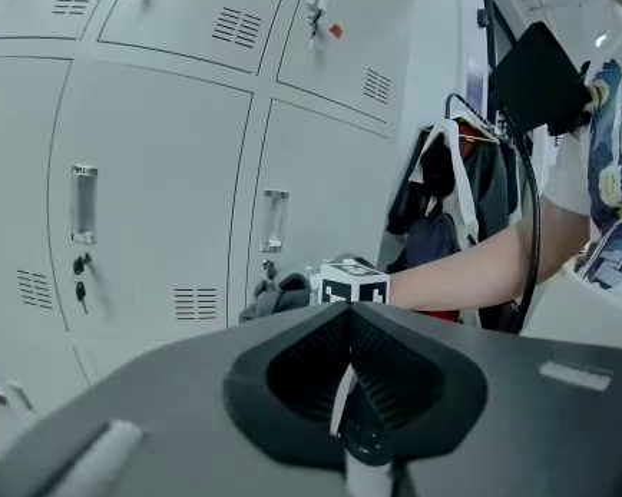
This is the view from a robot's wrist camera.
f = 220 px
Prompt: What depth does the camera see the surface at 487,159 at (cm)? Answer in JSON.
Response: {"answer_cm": 80.8}

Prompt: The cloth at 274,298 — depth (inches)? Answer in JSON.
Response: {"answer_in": 13.8}

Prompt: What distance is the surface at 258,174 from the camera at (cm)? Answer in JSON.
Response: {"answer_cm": 33.5}

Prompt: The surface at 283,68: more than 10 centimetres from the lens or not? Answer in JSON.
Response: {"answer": true}

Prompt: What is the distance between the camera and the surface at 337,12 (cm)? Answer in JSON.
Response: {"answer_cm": 26.5}

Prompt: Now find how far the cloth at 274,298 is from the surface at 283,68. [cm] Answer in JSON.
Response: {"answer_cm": 37.7}

